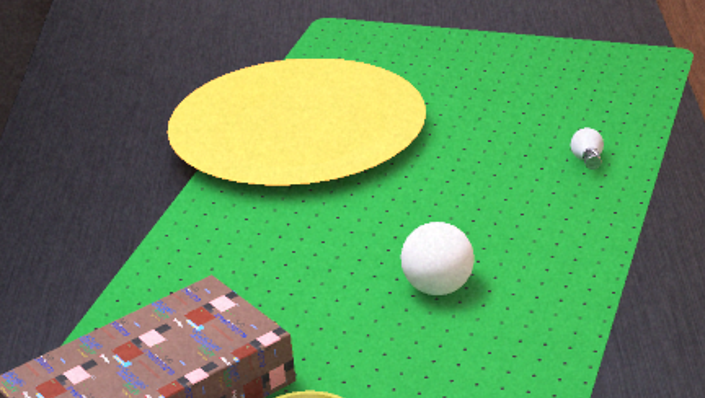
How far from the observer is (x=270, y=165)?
129.9 cm

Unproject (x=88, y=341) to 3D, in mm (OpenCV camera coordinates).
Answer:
(-180, 98, 1040)

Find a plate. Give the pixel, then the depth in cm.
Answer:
(296, 121), 136.2 cm

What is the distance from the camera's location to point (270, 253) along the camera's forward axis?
119.2cm

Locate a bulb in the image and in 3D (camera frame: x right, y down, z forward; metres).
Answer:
[588, 147], at (0.197, -0.043, 1.255)

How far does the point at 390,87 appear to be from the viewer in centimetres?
138.5

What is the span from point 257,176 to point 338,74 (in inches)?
7.54

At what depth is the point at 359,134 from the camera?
1334mm

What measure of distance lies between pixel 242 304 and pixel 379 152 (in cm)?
27.0

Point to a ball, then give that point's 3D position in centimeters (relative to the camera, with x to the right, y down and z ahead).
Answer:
(438, 258), at (6.2, 4.3, 109.4)

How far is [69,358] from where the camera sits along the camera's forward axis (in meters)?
1.026

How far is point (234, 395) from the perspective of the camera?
1021 millimetres

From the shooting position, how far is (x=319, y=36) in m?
1.514

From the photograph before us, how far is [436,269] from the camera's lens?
1.095 metres

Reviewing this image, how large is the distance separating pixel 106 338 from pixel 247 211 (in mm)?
237

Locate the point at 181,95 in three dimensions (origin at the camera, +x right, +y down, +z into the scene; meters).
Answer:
(-0.159, -0.097, 1.430)
